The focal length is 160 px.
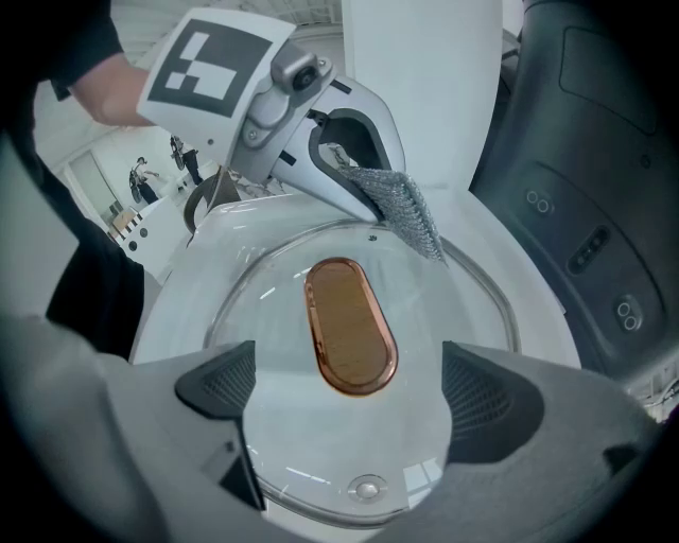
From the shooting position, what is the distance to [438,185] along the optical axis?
26.8 cm

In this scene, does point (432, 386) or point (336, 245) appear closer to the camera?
point (432, 386)

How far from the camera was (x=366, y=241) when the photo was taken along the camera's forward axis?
216mm

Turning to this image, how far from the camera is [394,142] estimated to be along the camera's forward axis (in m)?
0.119

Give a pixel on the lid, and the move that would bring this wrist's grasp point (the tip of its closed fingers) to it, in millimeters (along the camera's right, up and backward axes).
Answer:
(435, 309), offset (105, 7, -47)

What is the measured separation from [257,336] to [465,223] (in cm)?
31.3

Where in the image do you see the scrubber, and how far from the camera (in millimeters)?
(408, 213), 111 millimeters

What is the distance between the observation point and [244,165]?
107 millimetres

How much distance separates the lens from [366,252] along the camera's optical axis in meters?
0.212

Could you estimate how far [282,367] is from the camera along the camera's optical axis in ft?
0.469

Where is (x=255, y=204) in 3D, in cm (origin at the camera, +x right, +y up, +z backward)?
(-15.3, 10.7, -24.6)

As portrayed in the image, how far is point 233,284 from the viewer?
0.176 m

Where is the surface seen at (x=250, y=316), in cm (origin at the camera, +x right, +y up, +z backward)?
(-10.7, -5.9, -16.6)

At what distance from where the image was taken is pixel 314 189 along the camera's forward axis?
4.97 inches

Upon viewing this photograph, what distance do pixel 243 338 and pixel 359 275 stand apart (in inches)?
6.04

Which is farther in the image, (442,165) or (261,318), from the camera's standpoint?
(442,165)

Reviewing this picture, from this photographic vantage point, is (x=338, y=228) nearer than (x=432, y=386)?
No

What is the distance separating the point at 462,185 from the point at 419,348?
323mm

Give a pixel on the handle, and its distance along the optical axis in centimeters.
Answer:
(349, 323), 7.3 centimeters

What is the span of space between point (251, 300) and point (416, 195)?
0.655 feet
